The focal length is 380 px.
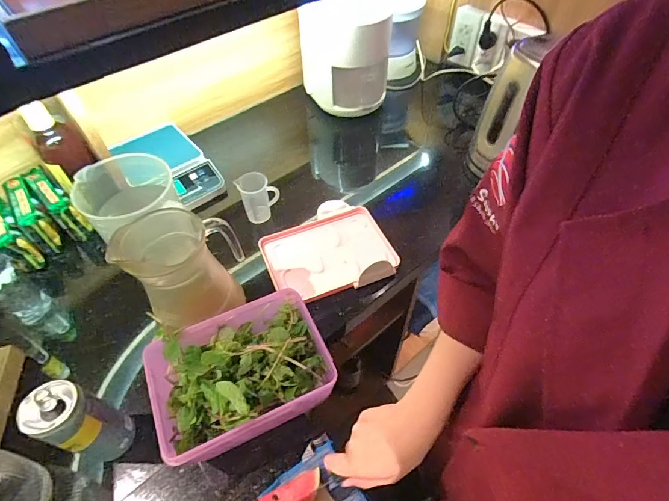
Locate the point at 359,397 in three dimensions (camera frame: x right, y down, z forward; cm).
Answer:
(8.1, 48.4, 125.9)

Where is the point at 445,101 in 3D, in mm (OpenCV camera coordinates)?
(311, -415, 1083)

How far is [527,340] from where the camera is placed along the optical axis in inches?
9.96

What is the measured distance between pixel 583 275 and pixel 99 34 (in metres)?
0.565

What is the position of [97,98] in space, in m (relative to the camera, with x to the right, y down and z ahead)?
(-0.489, -0.315, 0.790)

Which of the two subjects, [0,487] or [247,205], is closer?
[0,487]

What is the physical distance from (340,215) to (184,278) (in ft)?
1.151

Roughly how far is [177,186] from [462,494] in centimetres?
68.1

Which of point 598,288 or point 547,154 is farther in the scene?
point 547,154

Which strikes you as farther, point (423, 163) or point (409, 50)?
point (423, 163)

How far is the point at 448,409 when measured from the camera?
1.323 feet

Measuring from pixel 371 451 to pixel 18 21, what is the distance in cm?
61.2

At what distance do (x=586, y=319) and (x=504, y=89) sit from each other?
1.896ft

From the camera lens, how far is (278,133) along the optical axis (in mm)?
1071

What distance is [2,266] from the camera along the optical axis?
2.165 ft

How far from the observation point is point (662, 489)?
18.5 cm

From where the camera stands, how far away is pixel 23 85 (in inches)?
17.63

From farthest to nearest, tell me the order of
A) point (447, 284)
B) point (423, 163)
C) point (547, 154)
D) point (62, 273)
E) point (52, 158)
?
point (423, 163) → point (62, 273) → point (52, 158) → point (447, 284) → point (547, 154)

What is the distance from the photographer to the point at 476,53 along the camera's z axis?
0.970 m

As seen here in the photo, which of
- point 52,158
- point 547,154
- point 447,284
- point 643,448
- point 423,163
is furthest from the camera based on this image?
point 423,163

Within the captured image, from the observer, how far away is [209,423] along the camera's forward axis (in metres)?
0.449

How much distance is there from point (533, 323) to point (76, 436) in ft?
1.508

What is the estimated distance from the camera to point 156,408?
0.447 meters
